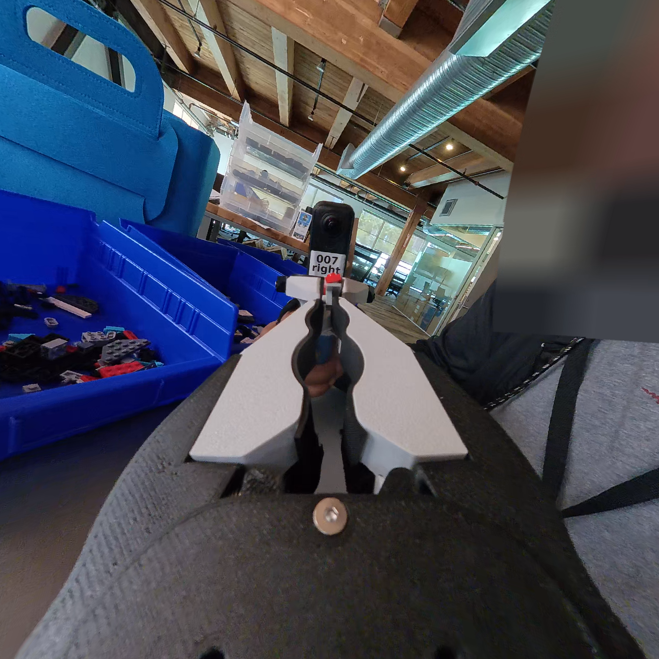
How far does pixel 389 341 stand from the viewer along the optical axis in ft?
0.33

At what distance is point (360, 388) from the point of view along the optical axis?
0.08 m

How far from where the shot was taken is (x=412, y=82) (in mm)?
3089

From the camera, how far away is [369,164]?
4.96m

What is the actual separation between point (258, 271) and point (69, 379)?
13.86 inches

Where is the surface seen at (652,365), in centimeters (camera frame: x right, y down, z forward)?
(24.9, 2.8, 21.3)

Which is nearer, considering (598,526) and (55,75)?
(598,526)

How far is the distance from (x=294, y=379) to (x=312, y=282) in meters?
0.10

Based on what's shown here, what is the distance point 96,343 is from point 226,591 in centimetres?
31.3

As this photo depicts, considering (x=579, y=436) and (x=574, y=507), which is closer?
(x=574, y=507)

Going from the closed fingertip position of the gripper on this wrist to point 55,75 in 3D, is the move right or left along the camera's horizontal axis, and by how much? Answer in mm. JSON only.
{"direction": "left", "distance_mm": 352}

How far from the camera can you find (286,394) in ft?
0.26

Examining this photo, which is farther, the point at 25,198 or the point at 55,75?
the point at 55,75

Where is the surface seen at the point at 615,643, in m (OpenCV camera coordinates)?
(0.042, 0.046, 0.040)

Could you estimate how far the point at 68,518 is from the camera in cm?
15.4

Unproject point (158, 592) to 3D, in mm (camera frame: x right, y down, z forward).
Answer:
(-26, 40, 42)

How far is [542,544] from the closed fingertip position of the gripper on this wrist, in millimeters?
122

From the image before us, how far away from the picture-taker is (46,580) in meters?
0.13

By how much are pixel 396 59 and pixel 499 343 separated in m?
3.97

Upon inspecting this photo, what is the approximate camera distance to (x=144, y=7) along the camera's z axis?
4.30 metres

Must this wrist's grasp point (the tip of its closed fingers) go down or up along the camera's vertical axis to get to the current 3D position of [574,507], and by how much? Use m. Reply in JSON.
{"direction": "down", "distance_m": 0.158}

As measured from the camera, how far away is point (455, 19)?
2.79 m

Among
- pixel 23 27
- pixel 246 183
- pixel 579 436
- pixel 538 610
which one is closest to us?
pixel 538 610

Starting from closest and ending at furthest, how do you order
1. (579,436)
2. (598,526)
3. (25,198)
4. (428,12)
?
(598,526) → (579,436) → (25,198) → (428,12)

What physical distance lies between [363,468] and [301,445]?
22.8 centimetres

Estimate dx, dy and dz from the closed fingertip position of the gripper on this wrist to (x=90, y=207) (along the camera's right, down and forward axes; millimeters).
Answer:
(-354, -164, 258)

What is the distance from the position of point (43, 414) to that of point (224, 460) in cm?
16.2
